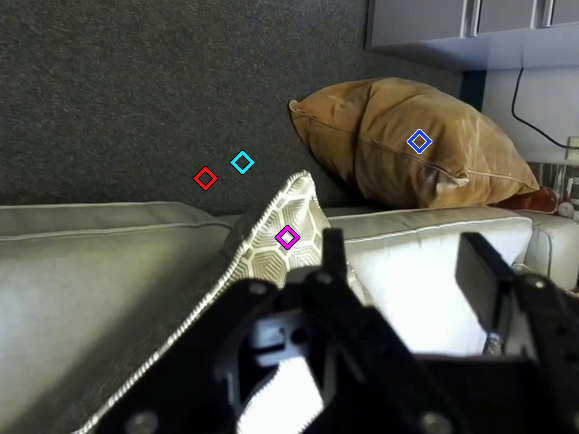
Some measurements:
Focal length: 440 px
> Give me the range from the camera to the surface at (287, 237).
Approximately 41.7 cm.
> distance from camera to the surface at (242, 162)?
Approximately 111.3 cm.
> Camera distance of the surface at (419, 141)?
Approximately 101.4 cm.
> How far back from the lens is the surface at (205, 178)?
Approximately 105.2 cm.
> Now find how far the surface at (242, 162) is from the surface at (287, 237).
Approximately 72.2 cm.
